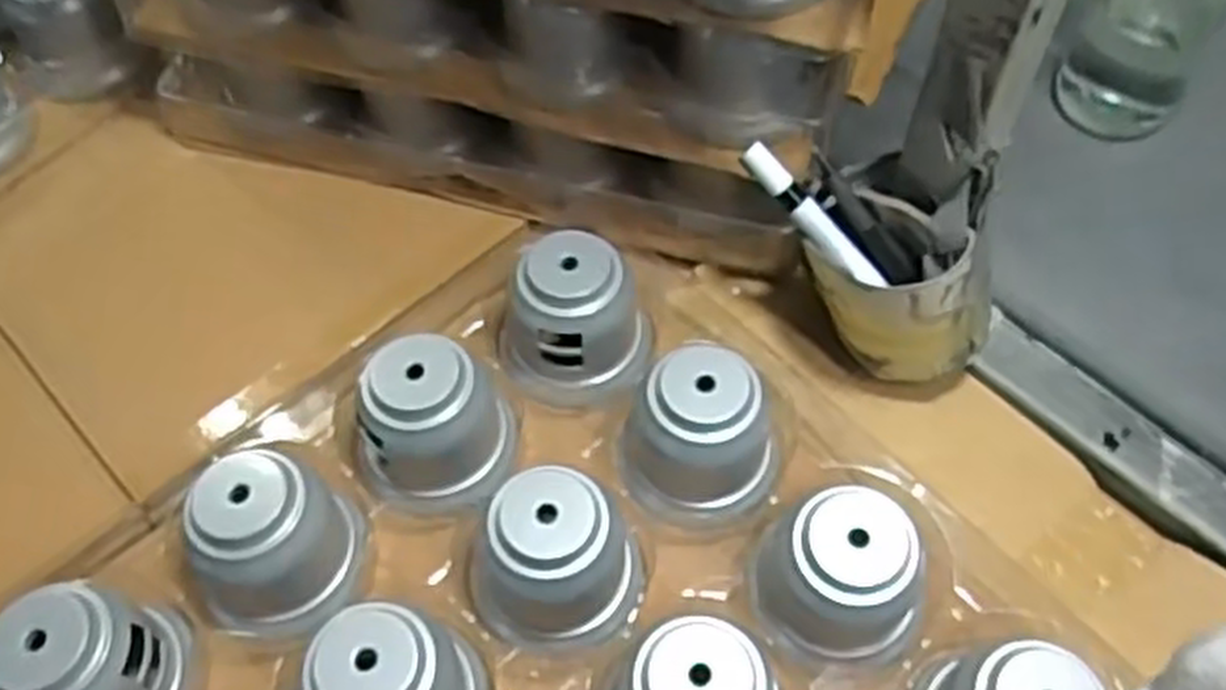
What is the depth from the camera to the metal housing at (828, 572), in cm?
53.0
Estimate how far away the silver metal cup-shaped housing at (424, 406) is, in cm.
57.5
